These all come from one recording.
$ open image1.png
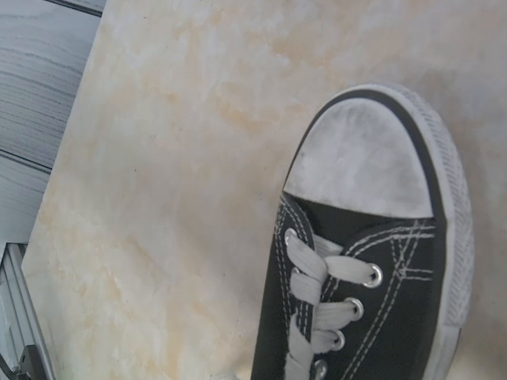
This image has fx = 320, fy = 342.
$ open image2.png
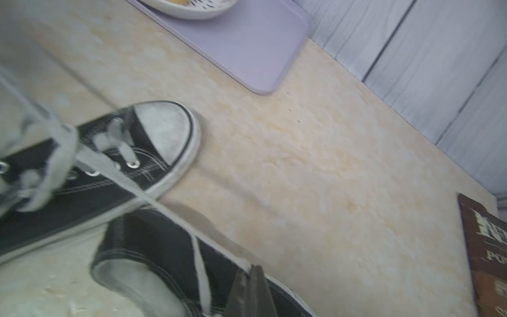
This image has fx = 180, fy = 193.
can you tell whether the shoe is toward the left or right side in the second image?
left
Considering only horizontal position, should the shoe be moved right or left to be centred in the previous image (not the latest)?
left
